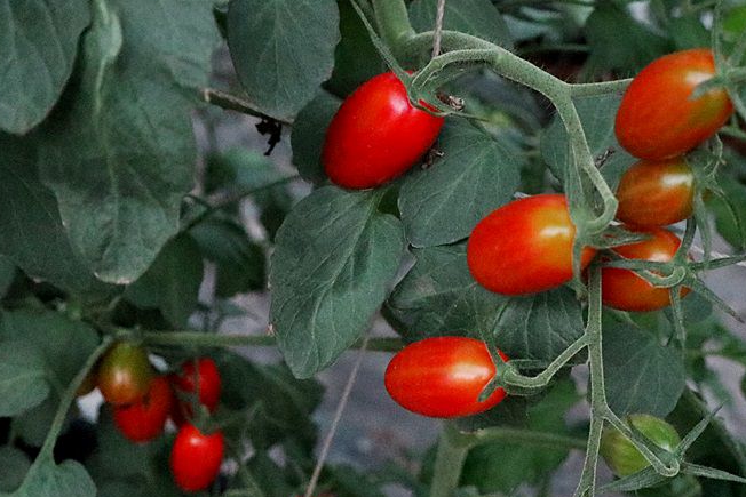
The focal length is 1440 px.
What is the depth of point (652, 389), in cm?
46.7
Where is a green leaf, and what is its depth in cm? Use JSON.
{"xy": [139, 96], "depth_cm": 40.2}
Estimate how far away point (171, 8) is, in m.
0.403
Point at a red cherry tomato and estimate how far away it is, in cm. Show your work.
Position in the image: (524, 246)
Edge pixels: (469, 266), (574, 229)
Apparent span = sqrt((574 - 469)**2 + (266 - 229)**2) = 111 px
True span ~ 3.0 cm
Depth = focal length * true span / apparent span = 1440 * 3.0 / 111 = 38.9 cm
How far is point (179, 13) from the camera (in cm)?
40.2
